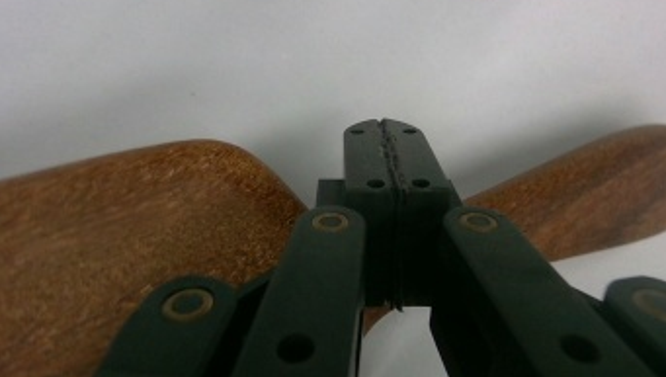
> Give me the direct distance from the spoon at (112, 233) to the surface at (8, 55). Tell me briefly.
Roughly 6.1 centimeters.
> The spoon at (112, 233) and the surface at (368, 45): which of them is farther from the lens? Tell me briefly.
The surface at (368, 45) is the more distant one.
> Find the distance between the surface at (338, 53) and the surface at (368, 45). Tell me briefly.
My estimate is 0.9 centimeters.
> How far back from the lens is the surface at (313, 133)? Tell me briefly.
The camera is 12.1 centimeters from the surface at (313, 133).
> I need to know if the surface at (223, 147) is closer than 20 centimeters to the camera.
yes
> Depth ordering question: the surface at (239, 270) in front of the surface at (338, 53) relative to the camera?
yes
